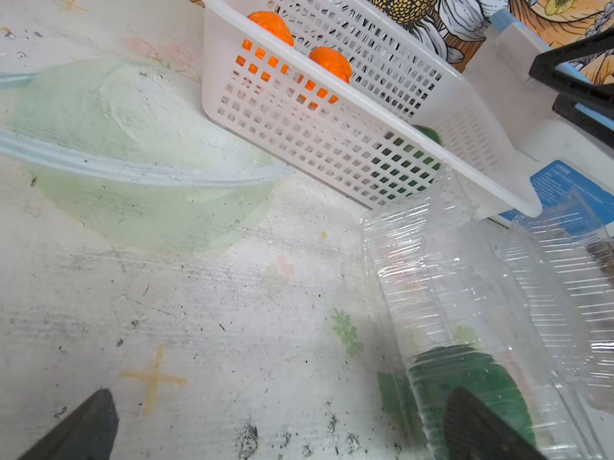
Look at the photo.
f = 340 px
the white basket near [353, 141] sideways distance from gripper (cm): right: 5.7
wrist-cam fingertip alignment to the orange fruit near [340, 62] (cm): right: 6.2 and up: 6.6
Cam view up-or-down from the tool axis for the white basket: up
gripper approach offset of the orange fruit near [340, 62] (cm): 34.6
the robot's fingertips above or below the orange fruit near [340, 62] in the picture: below
